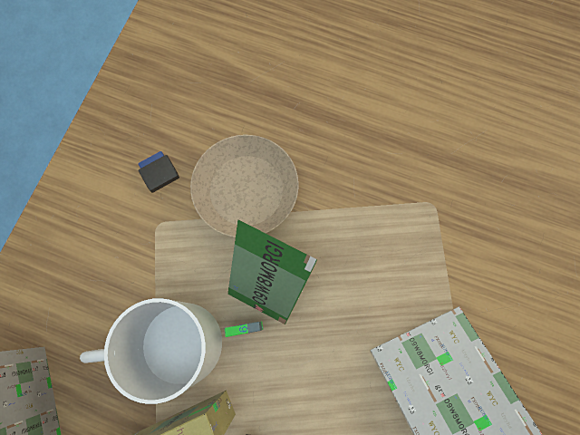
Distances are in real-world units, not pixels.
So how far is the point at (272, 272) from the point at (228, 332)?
Roughly 79 mm

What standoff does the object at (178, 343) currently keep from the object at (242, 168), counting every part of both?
Roughly 80 mm

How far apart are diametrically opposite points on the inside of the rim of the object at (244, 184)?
Roughly 118 mm

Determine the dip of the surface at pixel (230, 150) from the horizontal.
Roughly 49°

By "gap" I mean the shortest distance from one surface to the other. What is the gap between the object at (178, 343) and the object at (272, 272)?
Roughly 28 mm

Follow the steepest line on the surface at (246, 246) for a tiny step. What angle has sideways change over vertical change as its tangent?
Roughly 22°

